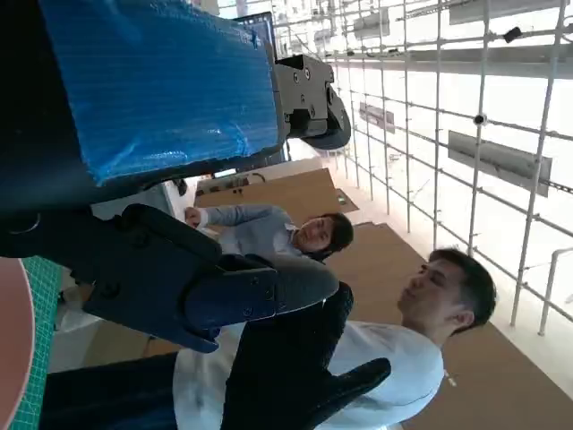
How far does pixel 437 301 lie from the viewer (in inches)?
31.84

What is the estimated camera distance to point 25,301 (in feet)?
0.938

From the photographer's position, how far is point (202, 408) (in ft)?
2.153

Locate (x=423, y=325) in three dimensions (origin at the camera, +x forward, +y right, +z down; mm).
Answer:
(803, 316, 249)

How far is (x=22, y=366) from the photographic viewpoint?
0.876ft

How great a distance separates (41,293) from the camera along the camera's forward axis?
45.6 cm

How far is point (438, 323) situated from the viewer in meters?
0.799

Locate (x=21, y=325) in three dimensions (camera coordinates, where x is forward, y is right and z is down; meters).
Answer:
(0.280, -0.213, 0.087)

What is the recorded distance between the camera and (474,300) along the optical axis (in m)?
0.810

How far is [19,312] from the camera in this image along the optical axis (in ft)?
0.925

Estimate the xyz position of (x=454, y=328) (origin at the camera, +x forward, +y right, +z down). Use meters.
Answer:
(0.810, 0.393, 0.258)

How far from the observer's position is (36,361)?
41.5cm
